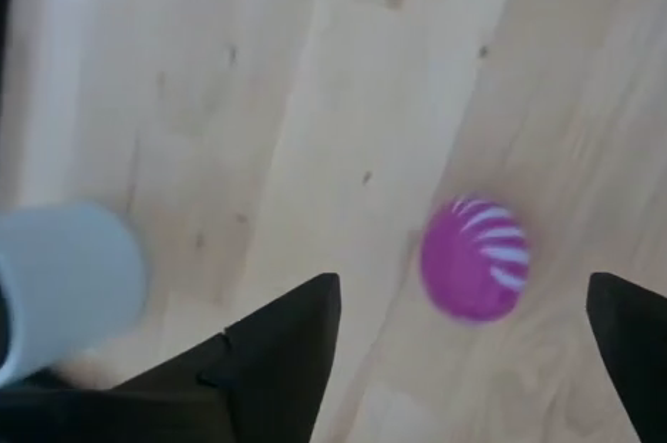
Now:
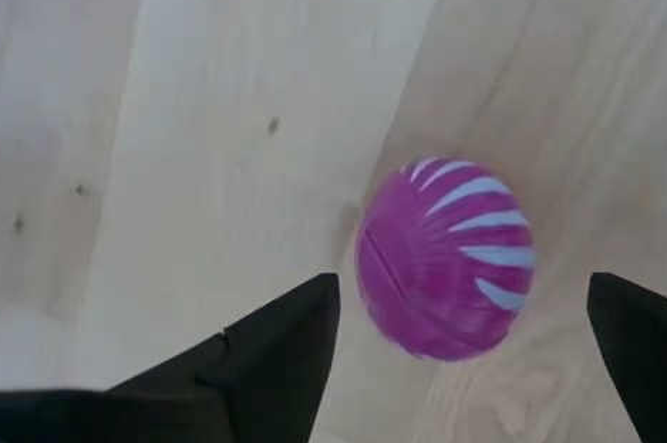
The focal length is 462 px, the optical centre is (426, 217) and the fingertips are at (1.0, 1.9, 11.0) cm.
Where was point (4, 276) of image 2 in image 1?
[187, 275]
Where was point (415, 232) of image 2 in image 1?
[455, 238]
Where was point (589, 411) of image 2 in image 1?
[583, 378]
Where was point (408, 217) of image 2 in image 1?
[451, 233]
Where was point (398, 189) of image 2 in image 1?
[445, 215]
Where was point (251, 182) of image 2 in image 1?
[351, 213]
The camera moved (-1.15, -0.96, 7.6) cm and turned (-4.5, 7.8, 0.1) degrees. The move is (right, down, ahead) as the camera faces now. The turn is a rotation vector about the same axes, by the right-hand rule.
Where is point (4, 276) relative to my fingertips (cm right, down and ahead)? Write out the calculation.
Same point in image 1: (187, 275)
Lens distortion: small
With the camera's turn undone = (187, 275) rotated by (4.5, -7.8, -0.1) degrees = (103, 242)
Disparity in x = 103 - 4 = 99 px
Pixels from centre = 103 - 426 = -323 px
Depth = (focal length * move right - pixels from centre * move ahead) / disparity = (462 * (-1.15) - (-323) * 7.6) / 99 = (-531.3 - (-2454.8)) / 99 = 1923.5 / 99 = 19.4 cm
Right of the camera ≈ -18.0 cm
Down from the camera ≈ 2.5 cm
Offset = (right, down, depth) - fingertips = (-18.0, 2.5, 19.4) - (1.0, 1.9, 11.0) = (-19.0, 0.6, 8.4) cm
Would the fingertips close on that exact spot? no
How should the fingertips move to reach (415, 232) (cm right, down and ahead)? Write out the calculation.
Same point in image 1: (455, 238)
Lens distortion: small
With the camera's turn undone = (455, 238) rotated by (4.5, -7.8, -0.1) degrees = (392, 202)
Disparity in y = 202 - 232 = -30 px
Pixels from centre = 202 - 217 = -15 px
Depth = (focal length * move down - pixels from centre * move ahead) / disparity = (462 * (-0.96) - (-15) * 7.6) / (-30) = (-443.52 - (-114)) / (-30) = -329.52 / (-30) = 11.0 cm
Right of the camera = (x - centre x) * depth / focal length = (415 - 426) * 11.0 / 462 = -0.3 cm
Down from the camera = (y - centre y) * depth / focal length = (232 - 217) * 11.0 / 462 = 0.4 cm
Offset = (right, down, depth) - fingertips = (-0.3, 0.4, 11.0) - (1.0, 1.9, 11.0) = (-1.3, -1.5, 0.0) cm
Would the fingertips close on that exact spot? maybe
